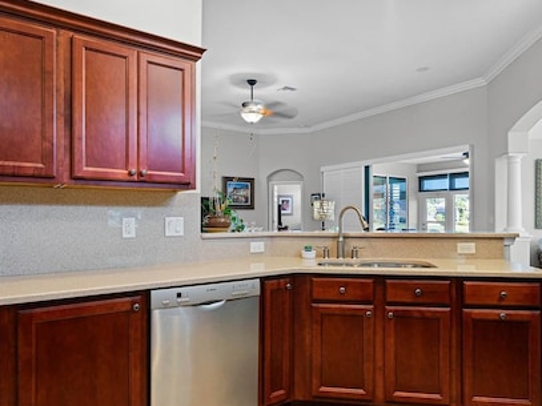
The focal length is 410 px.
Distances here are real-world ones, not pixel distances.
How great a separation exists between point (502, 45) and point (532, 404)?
3825mm

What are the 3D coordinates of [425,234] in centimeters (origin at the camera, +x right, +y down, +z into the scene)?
(114, 24, 297)

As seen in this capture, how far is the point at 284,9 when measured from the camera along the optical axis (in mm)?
3748

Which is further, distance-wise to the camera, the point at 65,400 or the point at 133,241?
the point at 133,241

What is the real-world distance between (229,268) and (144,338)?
2.12 ft

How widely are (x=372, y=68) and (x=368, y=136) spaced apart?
2.12 metres

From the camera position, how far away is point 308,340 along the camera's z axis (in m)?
2.42

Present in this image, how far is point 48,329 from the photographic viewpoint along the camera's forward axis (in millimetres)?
1663

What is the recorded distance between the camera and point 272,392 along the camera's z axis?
2346 millimetres

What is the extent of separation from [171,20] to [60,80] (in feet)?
2.97

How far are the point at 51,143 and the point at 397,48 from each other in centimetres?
378

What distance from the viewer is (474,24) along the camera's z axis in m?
3.99

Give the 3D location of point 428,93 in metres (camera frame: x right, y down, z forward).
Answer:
(2.33, -1.61, 6.07)

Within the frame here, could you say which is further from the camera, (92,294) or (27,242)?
(27,242)

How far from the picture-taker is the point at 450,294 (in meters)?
2.31

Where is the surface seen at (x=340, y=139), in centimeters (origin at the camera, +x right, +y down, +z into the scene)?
(132, -120, 774)

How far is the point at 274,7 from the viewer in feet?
12.2

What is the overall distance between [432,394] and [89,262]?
83.4 inches

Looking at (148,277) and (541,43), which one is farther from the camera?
(541,43)

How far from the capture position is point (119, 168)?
2.21 metres

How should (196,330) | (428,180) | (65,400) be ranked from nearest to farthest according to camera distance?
(65,400) < (196,330) < (428,180)

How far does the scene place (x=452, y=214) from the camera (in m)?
9.44

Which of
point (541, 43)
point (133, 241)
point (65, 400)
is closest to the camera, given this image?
point (65, 400)
